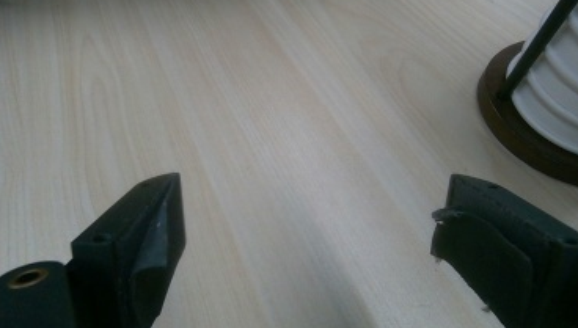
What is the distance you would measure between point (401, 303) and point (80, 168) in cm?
17.8

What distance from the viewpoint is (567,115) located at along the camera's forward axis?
163 millimetres

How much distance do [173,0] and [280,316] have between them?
0.247 metres

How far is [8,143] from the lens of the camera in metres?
0.194

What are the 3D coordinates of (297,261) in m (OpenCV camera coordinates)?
(0.004, 0.045, 0.158)

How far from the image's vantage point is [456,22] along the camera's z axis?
252 millimetres

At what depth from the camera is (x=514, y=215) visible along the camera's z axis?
0.074 meters

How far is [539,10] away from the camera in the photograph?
26.0cm

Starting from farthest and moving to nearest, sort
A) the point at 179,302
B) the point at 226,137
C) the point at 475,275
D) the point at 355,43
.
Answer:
the point at 355,43 → the point at 226,137 → the point at 179,302 → the point at 475,275

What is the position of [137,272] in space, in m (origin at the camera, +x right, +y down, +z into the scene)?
(-0.031, 0.022, 0.068)

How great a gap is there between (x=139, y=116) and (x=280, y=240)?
0.382 ft

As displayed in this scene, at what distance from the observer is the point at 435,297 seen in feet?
0.489

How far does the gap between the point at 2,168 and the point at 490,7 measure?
0.345 m

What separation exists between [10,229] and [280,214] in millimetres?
136

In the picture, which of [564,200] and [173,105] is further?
[173,105]

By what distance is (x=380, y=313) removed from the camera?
14.6 centimetres

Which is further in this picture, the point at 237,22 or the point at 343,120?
the point at 237,22

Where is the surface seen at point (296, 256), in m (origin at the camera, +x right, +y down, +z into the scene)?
(0.003, 0.043, 0.159)

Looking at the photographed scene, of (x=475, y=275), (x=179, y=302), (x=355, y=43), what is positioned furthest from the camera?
(x=355, y=43)

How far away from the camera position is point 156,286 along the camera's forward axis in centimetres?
7.4

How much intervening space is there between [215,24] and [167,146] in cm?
11.2

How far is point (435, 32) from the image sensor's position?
24.7 cm
